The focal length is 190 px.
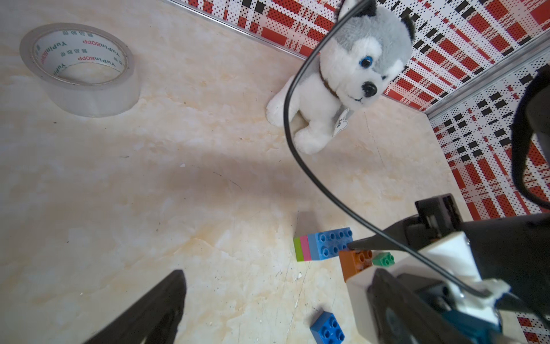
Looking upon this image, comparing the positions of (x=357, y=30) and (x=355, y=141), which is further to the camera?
(x=355, y=141)

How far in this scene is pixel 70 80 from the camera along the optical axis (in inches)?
9.74

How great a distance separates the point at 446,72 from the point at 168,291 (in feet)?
2.866

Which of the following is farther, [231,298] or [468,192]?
[468,192]

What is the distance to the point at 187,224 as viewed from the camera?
24.4 cm

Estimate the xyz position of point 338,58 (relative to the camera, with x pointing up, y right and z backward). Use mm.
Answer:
(134, 78, -249)

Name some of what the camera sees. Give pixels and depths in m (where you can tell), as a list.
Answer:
- clear tape roll (80, 68)
- husky plush (351, 75): 0.252 m

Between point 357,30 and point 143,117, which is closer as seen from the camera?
point 357,30

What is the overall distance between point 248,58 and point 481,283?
44.9 cm

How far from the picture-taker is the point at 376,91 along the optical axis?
25.2 centimetres

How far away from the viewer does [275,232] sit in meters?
0.291

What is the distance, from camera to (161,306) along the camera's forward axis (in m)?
0.079

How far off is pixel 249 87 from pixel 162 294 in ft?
1.178

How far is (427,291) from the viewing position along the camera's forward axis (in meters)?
0.094

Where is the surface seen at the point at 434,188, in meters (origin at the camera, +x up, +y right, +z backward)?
(-0.049, 0.441, -0.544)

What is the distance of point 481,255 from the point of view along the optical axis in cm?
13.3

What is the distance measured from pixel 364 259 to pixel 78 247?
0.972 feet

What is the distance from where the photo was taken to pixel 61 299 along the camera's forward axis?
0.581 ft
